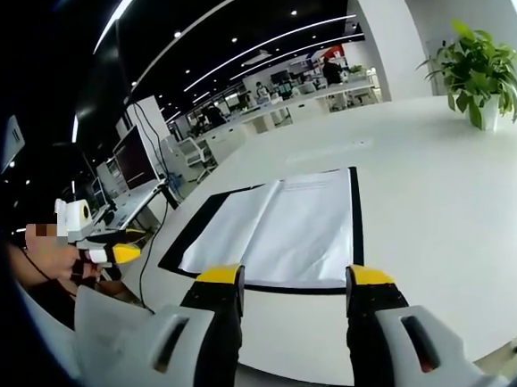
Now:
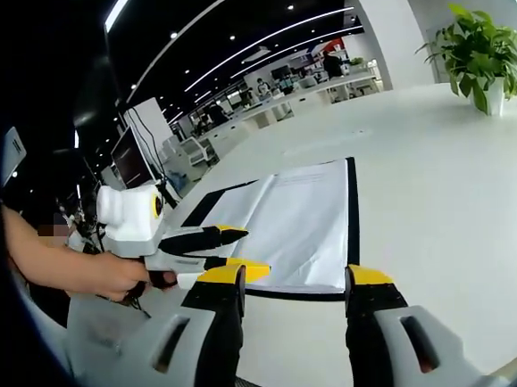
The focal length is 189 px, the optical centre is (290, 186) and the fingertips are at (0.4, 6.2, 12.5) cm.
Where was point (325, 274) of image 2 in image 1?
[336, 270]
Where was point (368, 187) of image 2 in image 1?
[370, 195]
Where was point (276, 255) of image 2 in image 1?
[288, 254]
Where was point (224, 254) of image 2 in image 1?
[235, 254]
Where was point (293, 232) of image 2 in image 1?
[303, 233]
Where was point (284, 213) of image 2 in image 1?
[293, 216]
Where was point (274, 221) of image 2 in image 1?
[283, 223]
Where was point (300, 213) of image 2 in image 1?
[308, 216]
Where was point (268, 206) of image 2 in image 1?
[276, 209]
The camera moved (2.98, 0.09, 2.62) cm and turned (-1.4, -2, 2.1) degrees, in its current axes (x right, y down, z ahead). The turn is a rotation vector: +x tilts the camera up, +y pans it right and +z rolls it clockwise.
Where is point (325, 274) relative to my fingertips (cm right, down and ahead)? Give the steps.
In image 1: (336, 270)
Lens distortion: too large to triangulate
Estimated depth ~ 19.6 cm
Right of the camera ~ 4.0 cm
Down from the camera ~ 10.0 cm
From the fingertips = (right, down, depth) - fingertips = (4.0, 10.0, 19.6) - (0.4, 6.2, 12.5) = (3.6, 3.8, 7.1) cm
Between the fingers? no
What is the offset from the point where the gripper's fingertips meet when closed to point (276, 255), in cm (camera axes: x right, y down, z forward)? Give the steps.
In image 1: (288, 254)
Lens distortion: small
Corrected for the turn = (288, 254) rotated by (1.4, 2, -2.1) degrees = (297, 249)
Disparity in x = 297 - 276 = 21 px
Pixels from centre = 297 - 290 = 7 px
Depth = (focal length * move right - pixels from centre * move ahead) / disparity = (189 * 2.98 - 7 * 2.62) / 21 = (563.22 - 18.34) / 21 = 544.88 / 21 = 25.9 cm
Right of the camera ~ -2.1 cm
Down from the camera ~ 9.9 cm
From the fingertips = (right, down, depth) - fingertips = (-2.1, 9.9, 25.9) - (0.4, 6.2, 12.5) = (-2.5, 3.7, 13.4) cm
Between the fingers? no
